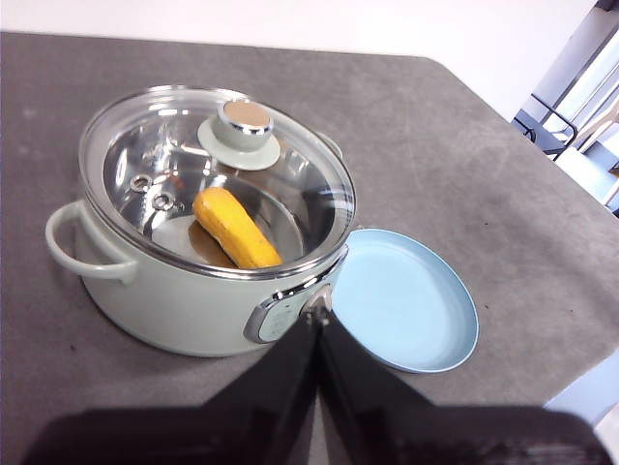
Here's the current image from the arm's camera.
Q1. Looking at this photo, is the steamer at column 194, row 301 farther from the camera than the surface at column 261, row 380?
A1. yes

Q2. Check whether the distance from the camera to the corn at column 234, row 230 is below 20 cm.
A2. no

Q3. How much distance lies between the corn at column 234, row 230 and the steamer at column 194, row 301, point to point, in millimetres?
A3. 96 mm

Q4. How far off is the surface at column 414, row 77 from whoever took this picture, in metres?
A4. 1.038 m

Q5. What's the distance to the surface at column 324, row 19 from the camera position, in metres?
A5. 0.927 m

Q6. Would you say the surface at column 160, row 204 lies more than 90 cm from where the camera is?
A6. no

